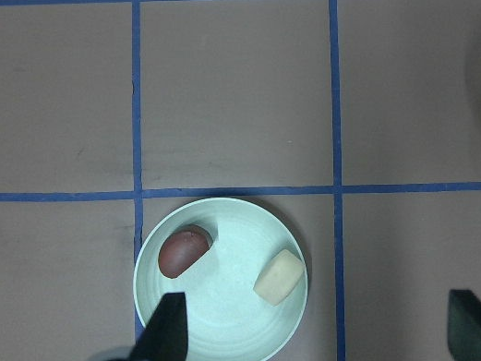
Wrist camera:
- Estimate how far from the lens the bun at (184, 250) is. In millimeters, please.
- 475 mm.
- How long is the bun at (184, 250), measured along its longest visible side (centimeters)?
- 6 cm.
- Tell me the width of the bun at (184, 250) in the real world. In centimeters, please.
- 4 cm.
